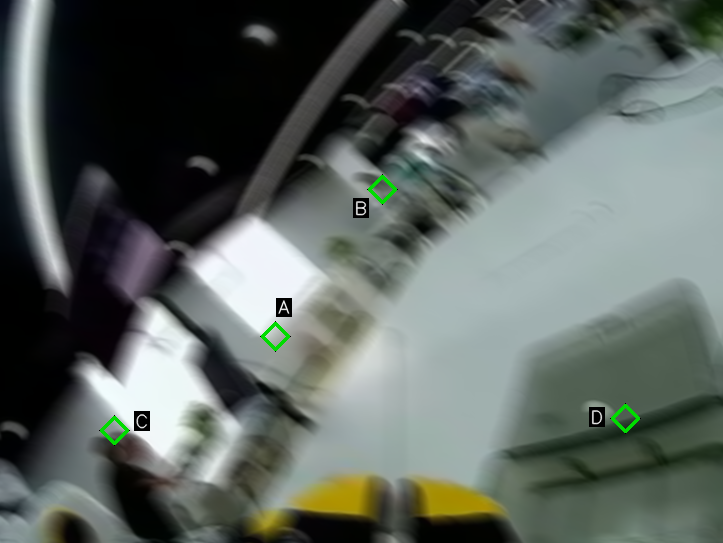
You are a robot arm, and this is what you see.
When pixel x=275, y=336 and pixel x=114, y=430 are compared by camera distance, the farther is pixel x=275, y=336.
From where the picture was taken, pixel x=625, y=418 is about 0.16 metres away.
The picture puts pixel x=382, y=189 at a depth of 4.43 metres.
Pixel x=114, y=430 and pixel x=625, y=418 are 5.04 metres apart.
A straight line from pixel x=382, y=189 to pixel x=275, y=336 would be 2.60 metres long.
